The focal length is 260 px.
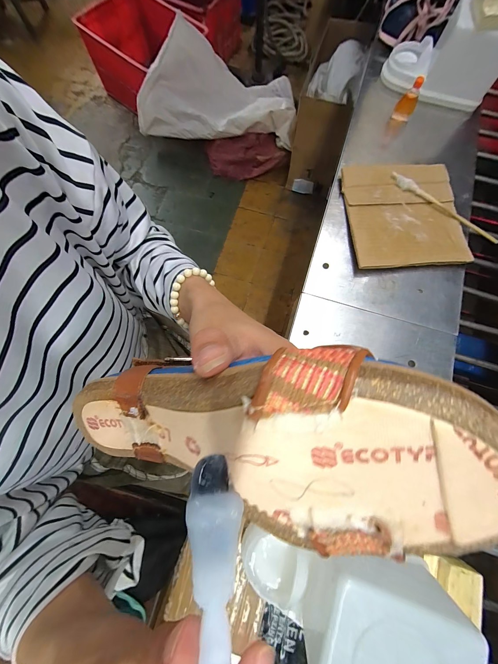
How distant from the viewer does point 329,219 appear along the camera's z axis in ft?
1.485

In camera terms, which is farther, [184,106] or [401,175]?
[184,106]

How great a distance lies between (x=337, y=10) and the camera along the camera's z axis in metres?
1.596

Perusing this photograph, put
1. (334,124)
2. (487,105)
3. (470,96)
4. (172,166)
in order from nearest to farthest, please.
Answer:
(470,96) → (487,105) → (334,124) → (172,166)

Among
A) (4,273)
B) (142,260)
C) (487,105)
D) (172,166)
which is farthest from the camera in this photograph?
(172,166)

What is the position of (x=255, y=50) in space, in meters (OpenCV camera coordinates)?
(0.040, -1.798, 1.717)

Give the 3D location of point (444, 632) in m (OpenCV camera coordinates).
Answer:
(0.145, 0.224, 0.185)

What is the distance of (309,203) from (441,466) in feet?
5.021

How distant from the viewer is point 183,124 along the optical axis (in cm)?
134.5

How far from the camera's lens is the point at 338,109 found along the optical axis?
40.30 inches

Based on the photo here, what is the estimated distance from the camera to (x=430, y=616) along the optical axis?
18.9 cm

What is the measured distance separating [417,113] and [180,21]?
56.16 inches

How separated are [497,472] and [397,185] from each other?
19.72 inches

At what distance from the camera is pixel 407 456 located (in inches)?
3.53

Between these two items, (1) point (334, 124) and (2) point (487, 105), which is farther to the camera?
(1) point (334, 124)

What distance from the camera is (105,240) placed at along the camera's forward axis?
23.3 cm

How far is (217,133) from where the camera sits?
4.472 ft

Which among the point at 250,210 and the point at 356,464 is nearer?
the point at 356,464

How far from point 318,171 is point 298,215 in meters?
0.217

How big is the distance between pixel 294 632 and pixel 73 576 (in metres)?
0.257

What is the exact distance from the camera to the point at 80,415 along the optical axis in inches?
6.69

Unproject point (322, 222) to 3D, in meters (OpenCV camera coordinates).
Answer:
(0.129, -0.190, 0.461)

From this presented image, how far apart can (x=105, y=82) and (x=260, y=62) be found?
1.005 m
